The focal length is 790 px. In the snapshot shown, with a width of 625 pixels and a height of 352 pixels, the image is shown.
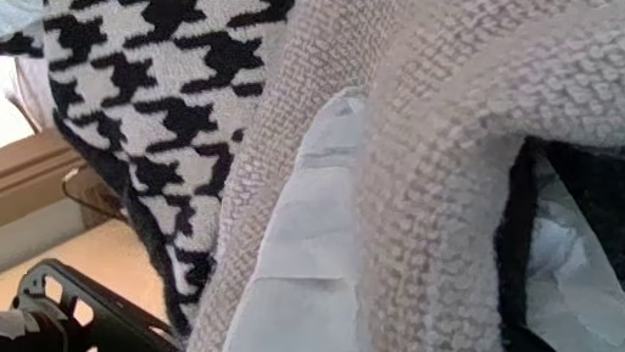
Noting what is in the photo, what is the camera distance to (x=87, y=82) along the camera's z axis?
196 millimetres

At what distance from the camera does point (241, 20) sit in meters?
0.181

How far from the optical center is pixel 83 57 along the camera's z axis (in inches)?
7.70

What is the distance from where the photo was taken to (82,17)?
0.638 ft

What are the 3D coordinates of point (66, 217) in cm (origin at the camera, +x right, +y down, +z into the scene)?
(-47.8, 8.0, 154.9)

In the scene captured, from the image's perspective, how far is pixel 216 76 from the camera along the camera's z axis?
18.2 cm

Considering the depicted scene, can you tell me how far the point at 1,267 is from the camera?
144.9 centimetres

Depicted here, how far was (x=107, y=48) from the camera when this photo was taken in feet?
0.631

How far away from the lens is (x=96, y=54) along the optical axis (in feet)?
0.635

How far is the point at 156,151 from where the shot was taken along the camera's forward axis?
0.190 m
